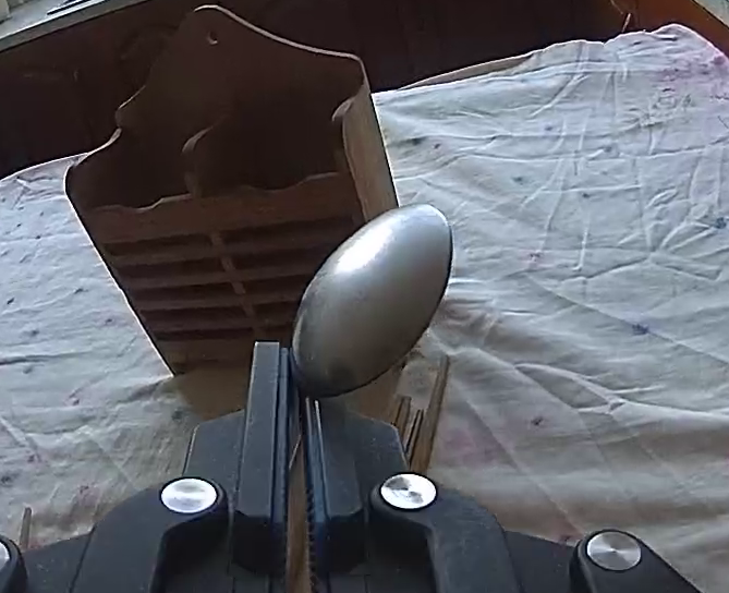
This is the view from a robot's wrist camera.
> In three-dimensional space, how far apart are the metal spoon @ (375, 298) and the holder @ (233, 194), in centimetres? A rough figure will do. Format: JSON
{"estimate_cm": 18}
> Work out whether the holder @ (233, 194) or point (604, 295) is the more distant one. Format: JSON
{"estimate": "point (604, 295)"}
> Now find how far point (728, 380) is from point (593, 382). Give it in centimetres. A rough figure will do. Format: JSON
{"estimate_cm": 6}
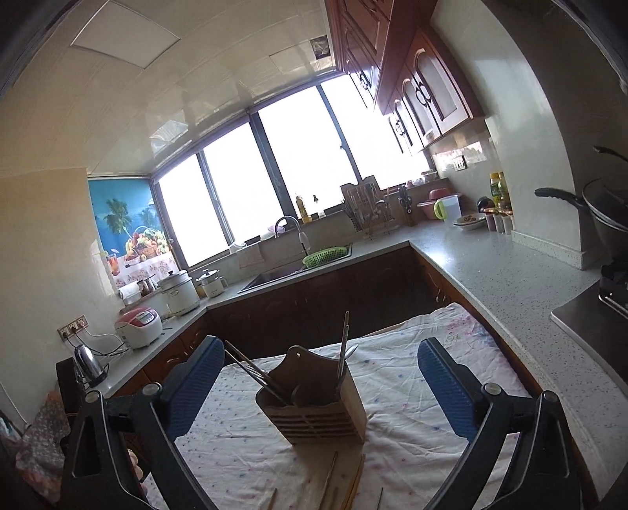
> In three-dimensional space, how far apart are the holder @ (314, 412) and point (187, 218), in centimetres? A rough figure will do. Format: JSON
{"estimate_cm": 248}
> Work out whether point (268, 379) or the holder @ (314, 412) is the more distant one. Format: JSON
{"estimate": "point (268, 379)"}
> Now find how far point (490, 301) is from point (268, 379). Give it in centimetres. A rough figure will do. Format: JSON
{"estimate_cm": 49}
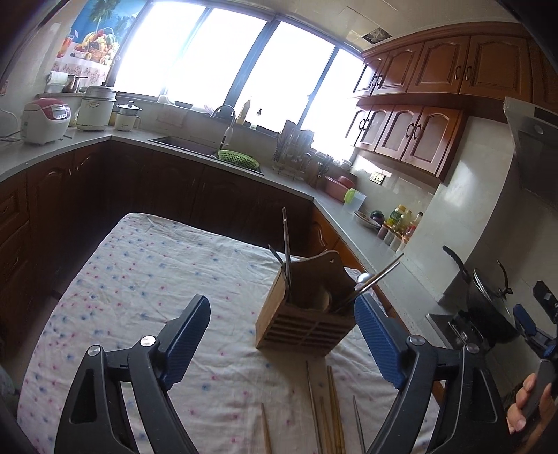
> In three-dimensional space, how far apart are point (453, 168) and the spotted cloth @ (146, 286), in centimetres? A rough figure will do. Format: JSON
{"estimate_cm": 129}
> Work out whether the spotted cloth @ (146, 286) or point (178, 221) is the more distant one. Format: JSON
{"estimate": "point (178, 221)"}
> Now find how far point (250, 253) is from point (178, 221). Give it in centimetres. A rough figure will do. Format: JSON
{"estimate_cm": 96}
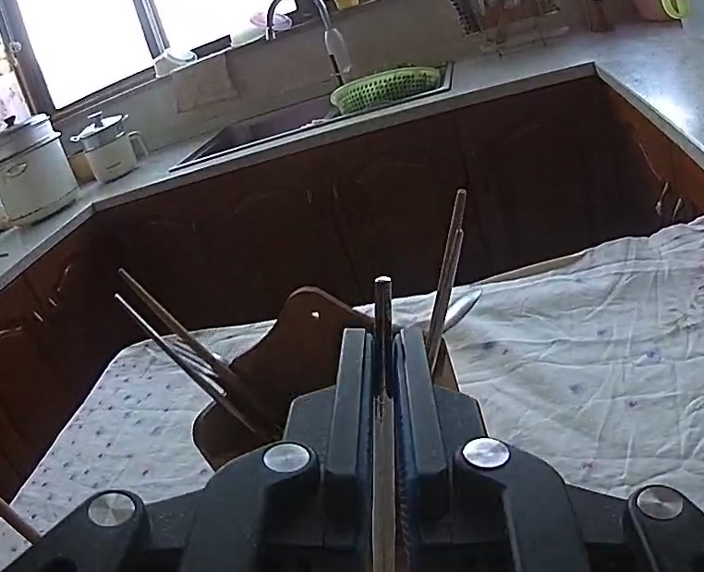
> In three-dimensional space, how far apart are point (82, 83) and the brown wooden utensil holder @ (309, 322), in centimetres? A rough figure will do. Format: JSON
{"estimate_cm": 235}
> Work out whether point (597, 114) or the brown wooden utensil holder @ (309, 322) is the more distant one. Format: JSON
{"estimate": "point (597, 114)"}
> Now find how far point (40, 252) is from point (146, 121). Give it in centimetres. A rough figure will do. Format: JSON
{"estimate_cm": 87}
